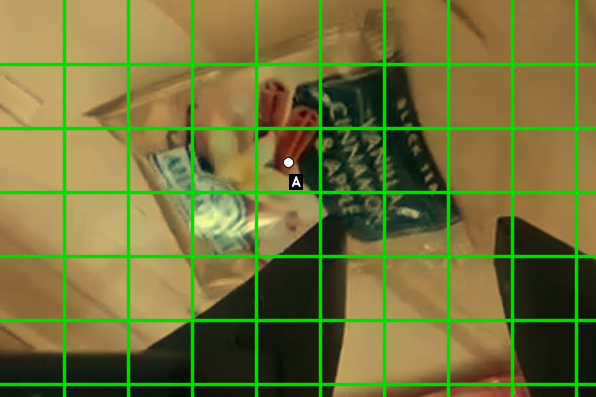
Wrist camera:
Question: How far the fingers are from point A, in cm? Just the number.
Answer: 3.6

